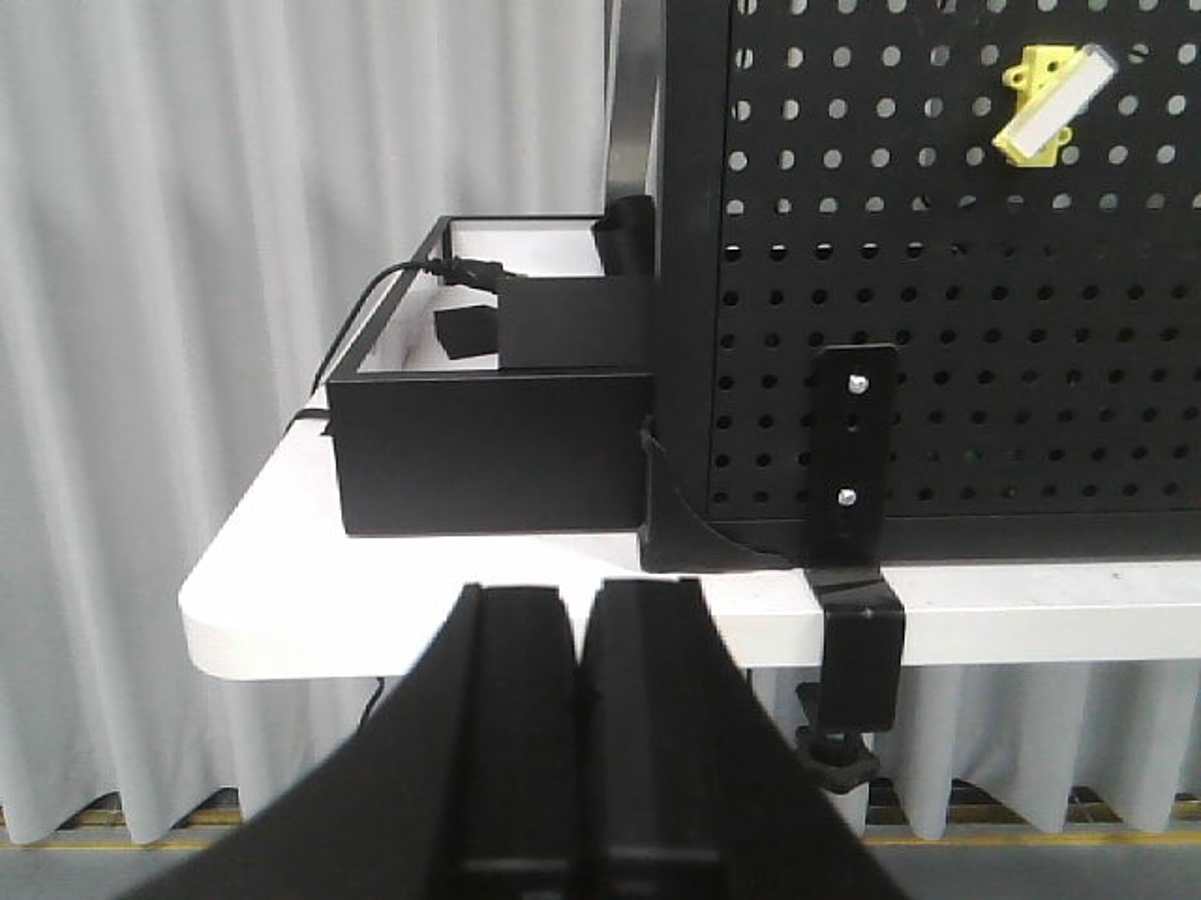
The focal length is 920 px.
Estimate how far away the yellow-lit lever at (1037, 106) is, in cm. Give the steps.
Actual size ≈ 4.1 cm
Edges: (1006, 155), (1076, 48)
Size in pixels = √((1076 - 1006)² + (155 - 48)²) = 128 px
Depth = focal length · actual size / size in pixels = 920 · 4.1 / 128 = 29.5 cm
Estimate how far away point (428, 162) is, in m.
1.03
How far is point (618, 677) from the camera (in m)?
0.09
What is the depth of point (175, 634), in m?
1.23
